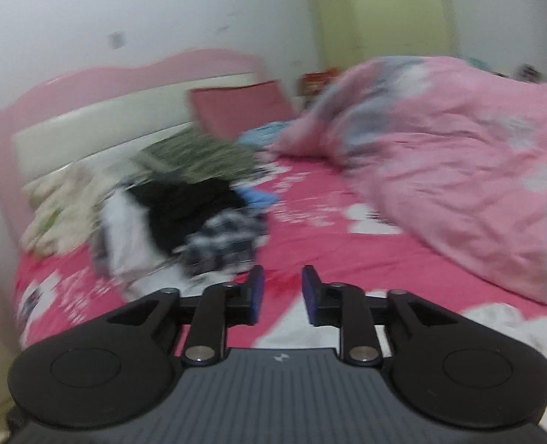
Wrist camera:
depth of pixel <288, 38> About 165.4 cm
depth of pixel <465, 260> About 37.6 cm
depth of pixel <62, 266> About 57.1 cm
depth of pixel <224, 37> About 129.5 cm
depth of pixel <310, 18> About 177.1 cm
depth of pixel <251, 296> About 9.6 cm
